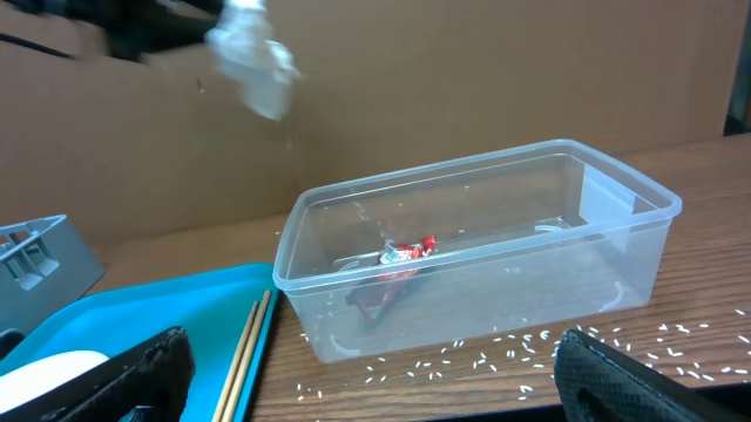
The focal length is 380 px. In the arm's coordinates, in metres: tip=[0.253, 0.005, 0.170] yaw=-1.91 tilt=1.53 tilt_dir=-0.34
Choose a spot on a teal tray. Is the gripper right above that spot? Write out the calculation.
Teal tray: at (202, 303)
Spot straight below the gripper: below the image
Gap right in the image ≈ -0.247 m
Gap up in the image ≈ 0.287 m
Image right, in the arm's axes = (cos(yaw), sin(yaw)) = (cos(-1.91), sin(-1.91)) = (-0.333, -0.943)
Image up, in the arm's axes = (-sin(yaw), cos(yaw)) = (0.943, -0.333)
Move = gap right · image right + gap up · image up = -0.247 · (-0.333, -0.943) + 0.287 · (0.943, -0.333) = (0.353, 0.137) m
Goal = tip + move = (0.253, 0.005) + (0.353, 0.137) = (0.606, 0.142) m
Distance to move = √(0.353² + 0.137²) = 0.379 m
Lined up (within 0.02 m)? 0.379 ≥ 0.02, so no
